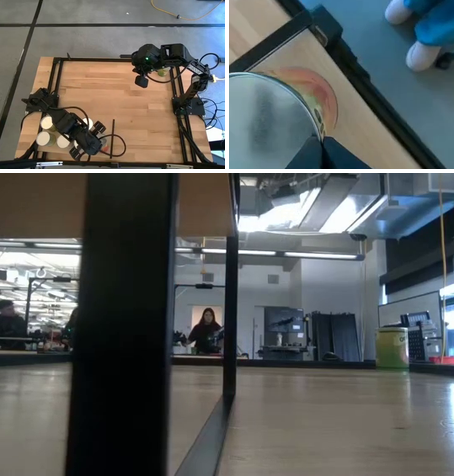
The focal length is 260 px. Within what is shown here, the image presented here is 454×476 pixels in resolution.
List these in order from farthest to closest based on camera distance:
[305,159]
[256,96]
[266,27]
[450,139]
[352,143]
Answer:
1. [450,139]
2. [266,27]
3. [352,143]
4. [256,96]
5. [305,159]

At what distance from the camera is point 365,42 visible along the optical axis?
1209mm

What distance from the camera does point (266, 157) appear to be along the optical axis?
0.371ft

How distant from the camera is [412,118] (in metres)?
1.171

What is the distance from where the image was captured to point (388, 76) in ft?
3.908

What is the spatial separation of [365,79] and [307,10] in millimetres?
206

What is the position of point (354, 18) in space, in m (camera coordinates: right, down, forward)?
(0.051, -0.297, 1.225)

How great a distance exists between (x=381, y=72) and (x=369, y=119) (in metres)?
0.980

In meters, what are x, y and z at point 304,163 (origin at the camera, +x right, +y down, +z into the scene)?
(-0.011, 0.024, 0.076)

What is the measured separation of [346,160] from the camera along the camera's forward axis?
0.081 m

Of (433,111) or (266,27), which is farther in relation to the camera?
(433,111)

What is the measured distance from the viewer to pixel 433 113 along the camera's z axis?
3.899 ft

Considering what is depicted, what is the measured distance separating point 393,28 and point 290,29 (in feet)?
3.598

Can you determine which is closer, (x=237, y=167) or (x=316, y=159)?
(x=316, y=159)

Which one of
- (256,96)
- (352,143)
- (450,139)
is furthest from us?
(450,139)

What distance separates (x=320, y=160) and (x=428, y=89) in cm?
118.4

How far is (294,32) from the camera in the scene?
0.198 m

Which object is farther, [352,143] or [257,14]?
[257,14]

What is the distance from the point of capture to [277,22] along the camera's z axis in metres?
0.382

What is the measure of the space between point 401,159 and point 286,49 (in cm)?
13.5

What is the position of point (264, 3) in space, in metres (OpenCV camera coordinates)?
(-0.117, -0.122, 0.383)

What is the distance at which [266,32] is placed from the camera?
377 mm

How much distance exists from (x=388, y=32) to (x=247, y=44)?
0.942m
